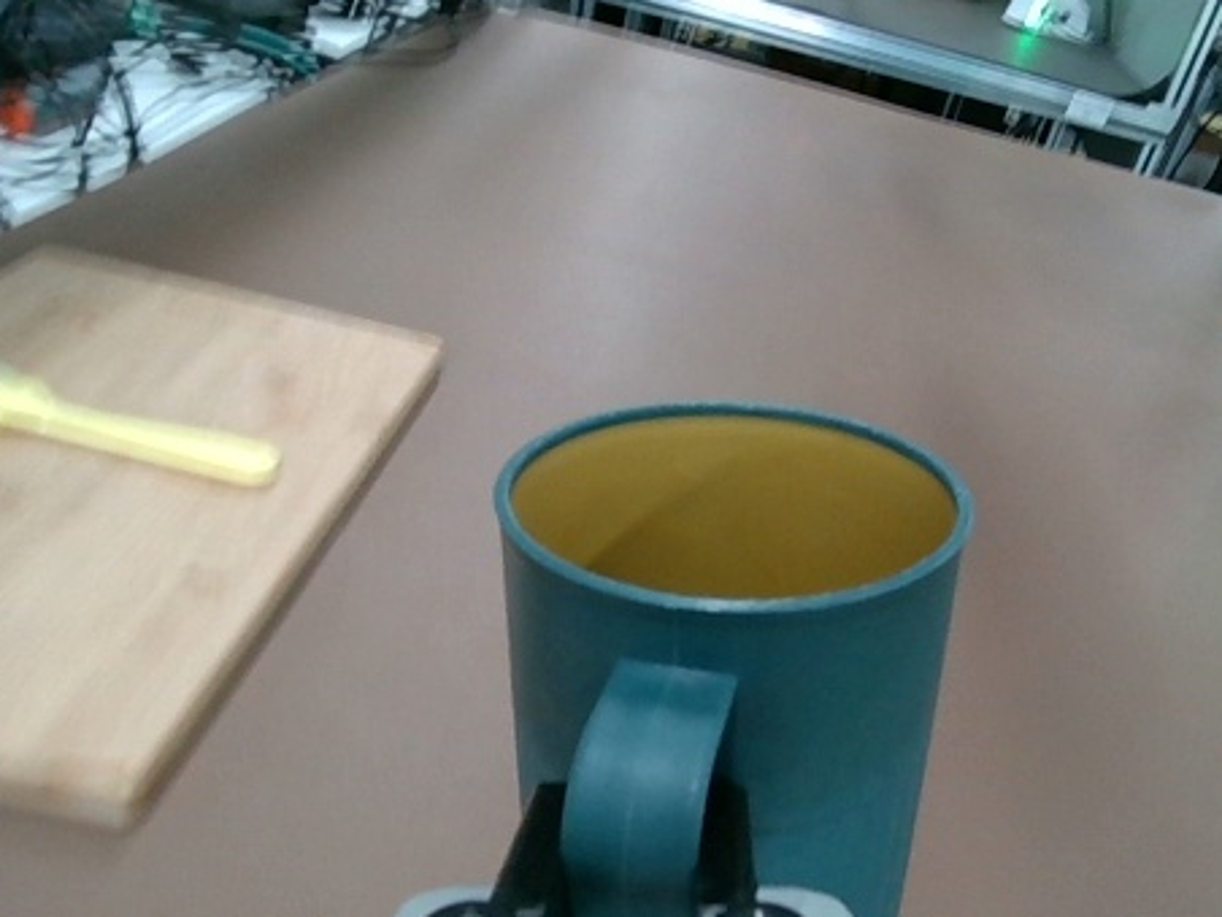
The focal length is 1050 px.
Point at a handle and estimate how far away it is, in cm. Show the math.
Location: (655, 729)
Edge pixels: (565, 869), (694, 884)
Apparent size = sqrt((694 - 565)^2 + (884 - 869)^2) = 130 px
Physical size: about 1.7 cm
Distance = focal length * physical size / apparent size = 1050 * 1.7 / 130 = 13.7 cm
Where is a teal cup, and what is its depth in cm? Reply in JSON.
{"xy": [734, 572], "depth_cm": 21.8}
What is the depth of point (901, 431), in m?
0.679
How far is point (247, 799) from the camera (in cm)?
35.7
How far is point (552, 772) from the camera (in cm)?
17.2
